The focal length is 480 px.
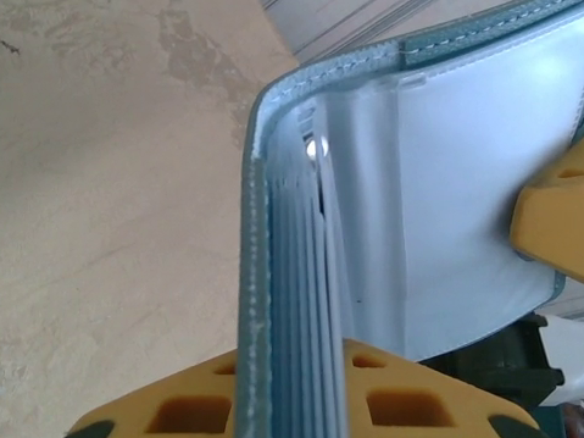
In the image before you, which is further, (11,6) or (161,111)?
(161,111)

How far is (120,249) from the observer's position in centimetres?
29.7

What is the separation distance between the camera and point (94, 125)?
314 mm

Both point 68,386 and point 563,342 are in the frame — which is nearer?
point 68,386

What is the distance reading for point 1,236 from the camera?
0.244 metres

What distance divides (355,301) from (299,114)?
0.189 feet

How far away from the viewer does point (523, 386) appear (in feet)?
1.235

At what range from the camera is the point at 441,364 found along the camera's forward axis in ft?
1.374

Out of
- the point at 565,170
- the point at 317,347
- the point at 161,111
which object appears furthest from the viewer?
the point at 161,111

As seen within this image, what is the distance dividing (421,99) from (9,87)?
10.54 inches

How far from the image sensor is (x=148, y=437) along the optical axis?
6.2 cm

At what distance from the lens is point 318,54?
657 mm

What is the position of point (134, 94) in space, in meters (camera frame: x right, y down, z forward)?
(-0.119, -0.094, 0.353)

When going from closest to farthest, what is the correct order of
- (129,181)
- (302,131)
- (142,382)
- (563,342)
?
1. (302,131)
2. (142,382)
3. (129,181)
4. (563,342)

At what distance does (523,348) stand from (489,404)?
37.1cm

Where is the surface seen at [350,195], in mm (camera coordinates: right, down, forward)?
(13, -5, 108)

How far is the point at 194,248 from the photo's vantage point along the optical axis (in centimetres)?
34.8

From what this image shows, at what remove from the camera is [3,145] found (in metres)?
0.259

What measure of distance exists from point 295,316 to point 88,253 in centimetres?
24.1

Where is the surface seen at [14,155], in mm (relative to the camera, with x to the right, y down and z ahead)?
(-156, -36, 263)

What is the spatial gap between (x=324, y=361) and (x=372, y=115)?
52 millimetres

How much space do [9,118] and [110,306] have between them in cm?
12.3

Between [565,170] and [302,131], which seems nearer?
[302,131]
